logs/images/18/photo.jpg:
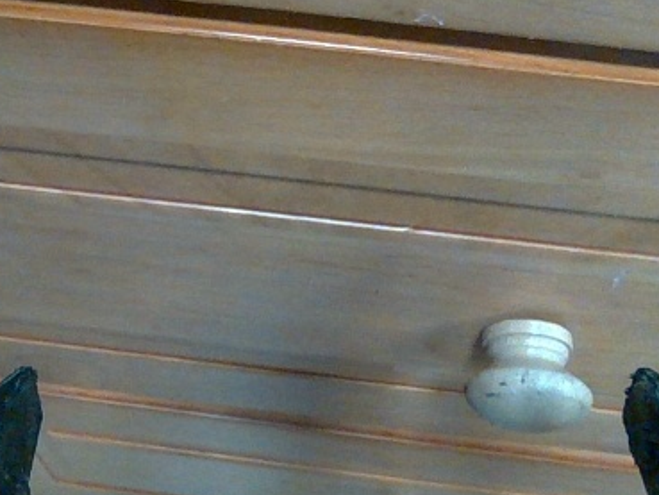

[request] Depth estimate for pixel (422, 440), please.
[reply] Roughly 0.223 m.
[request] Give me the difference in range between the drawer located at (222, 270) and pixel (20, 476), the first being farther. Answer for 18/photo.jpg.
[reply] by 0.056 m
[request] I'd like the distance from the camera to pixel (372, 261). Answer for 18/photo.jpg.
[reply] Approximately 0.141 m.
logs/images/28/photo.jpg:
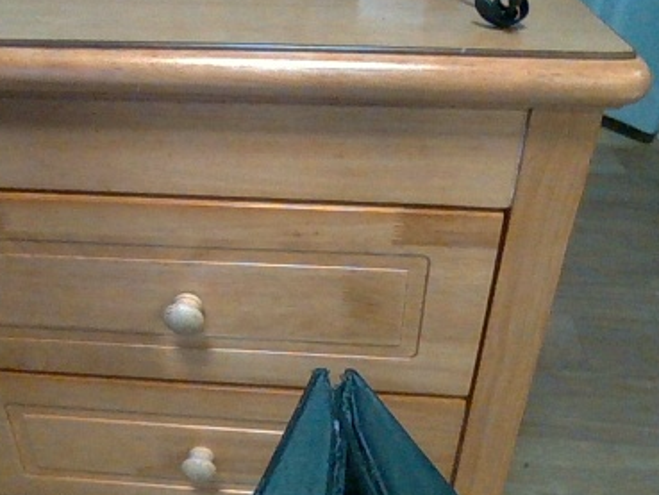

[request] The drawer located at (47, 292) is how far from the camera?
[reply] That's 0.448 m.
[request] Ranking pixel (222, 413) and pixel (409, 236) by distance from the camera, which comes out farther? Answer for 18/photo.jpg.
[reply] Pixel (222, 413), I'd say.
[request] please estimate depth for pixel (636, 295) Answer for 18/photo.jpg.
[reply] It's about 0.145 m away.
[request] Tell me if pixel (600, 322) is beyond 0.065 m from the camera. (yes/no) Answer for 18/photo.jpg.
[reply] Yes
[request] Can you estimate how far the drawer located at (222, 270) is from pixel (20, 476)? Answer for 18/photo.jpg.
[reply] Around 0.064 m.
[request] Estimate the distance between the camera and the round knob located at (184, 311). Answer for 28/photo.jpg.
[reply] It's roughly 0.432 m from the lens.
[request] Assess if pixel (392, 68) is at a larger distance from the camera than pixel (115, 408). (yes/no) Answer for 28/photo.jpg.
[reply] No
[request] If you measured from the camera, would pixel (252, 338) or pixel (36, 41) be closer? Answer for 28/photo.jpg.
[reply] Pretty sure it's pixel (36, 41).
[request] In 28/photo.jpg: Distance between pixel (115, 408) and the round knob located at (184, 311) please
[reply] Approximately 0.129 m.
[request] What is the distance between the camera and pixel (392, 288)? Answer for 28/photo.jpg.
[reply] Around 0.440 m.
